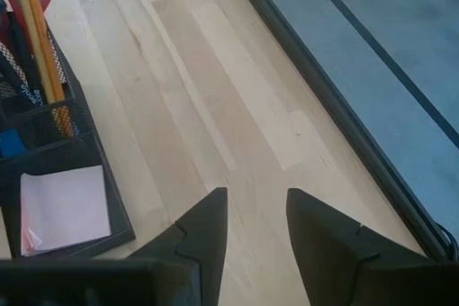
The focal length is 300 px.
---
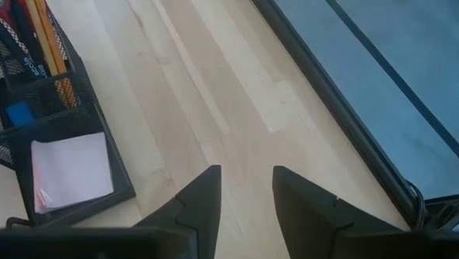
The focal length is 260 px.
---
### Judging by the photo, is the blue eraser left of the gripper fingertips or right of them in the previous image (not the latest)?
left

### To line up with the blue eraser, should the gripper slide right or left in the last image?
left

